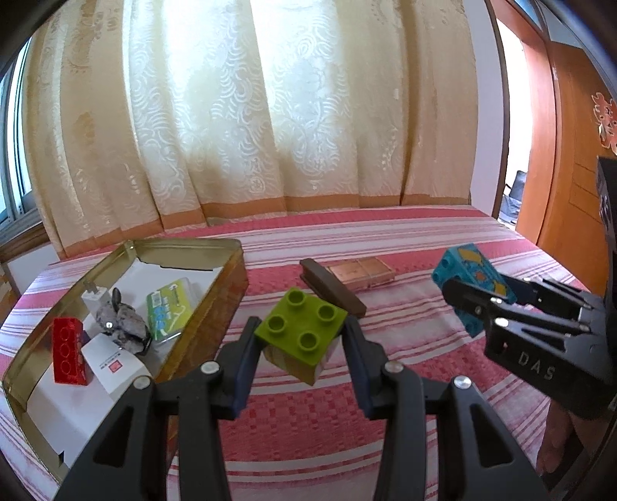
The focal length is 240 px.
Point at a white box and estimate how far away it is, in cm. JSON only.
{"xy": [112, 366], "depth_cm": 12.5}
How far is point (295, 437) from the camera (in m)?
0.12
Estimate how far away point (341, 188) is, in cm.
44.1
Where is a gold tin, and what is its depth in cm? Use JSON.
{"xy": [228, 266], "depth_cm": 21.0}
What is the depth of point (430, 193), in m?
0.49
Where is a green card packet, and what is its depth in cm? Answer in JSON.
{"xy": [170, 312], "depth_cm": 18.0}
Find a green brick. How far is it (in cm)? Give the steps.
Pixel: (301, 328)
Edge pixels: (268, 315), (332, 351)
Span in the image = sqrt((332 - 268)**2 + (351 - 315)**2) = 73 px
True span ~ 3.2 cm
Depth = focal length * true span / span in the image = 240 * 3.2 / 73 = 10.5 cm
